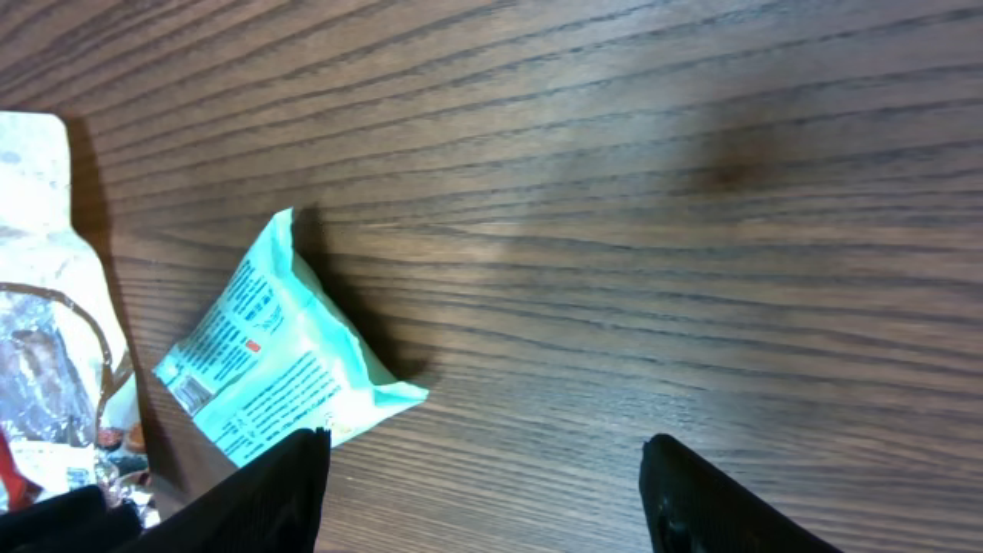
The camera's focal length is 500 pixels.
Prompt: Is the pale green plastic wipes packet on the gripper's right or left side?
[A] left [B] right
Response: A

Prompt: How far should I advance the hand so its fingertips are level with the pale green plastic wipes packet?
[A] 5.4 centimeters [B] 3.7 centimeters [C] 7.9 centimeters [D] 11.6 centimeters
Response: C

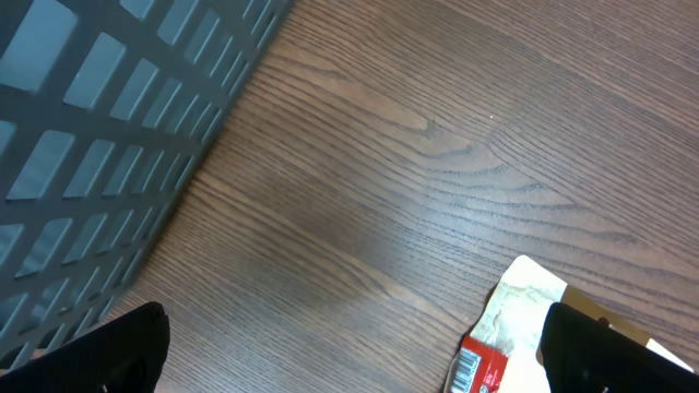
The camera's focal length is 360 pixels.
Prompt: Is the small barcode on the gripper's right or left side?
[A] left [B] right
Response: B

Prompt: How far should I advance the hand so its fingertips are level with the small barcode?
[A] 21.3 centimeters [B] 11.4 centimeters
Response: B

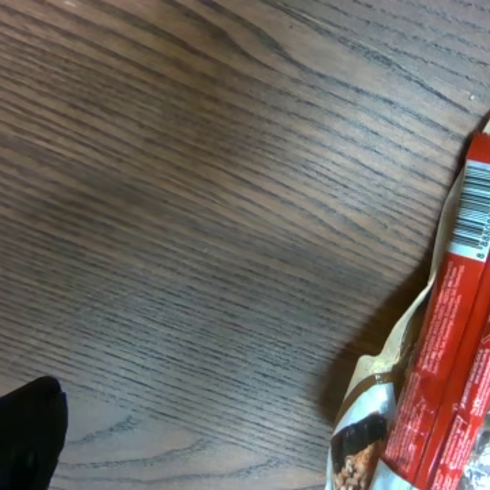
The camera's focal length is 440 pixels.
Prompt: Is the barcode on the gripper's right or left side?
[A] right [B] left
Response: A

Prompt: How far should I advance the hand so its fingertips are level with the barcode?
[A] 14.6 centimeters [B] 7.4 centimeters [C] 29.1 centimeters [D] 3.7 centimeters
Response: B

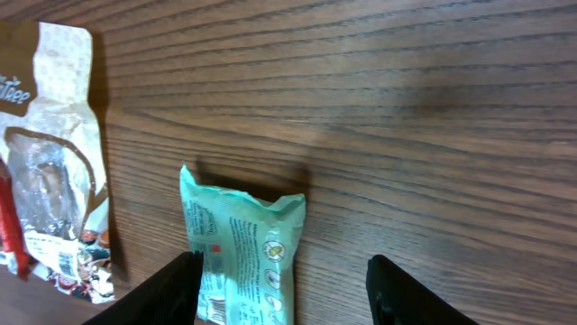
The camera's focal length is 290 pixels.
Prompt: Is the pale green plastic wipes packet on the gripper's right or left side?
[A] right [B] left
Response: B

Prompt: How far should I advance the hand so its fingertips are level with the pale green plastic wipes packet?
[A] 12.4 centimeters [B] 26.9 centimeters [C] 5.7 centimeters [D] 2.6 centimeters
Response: C

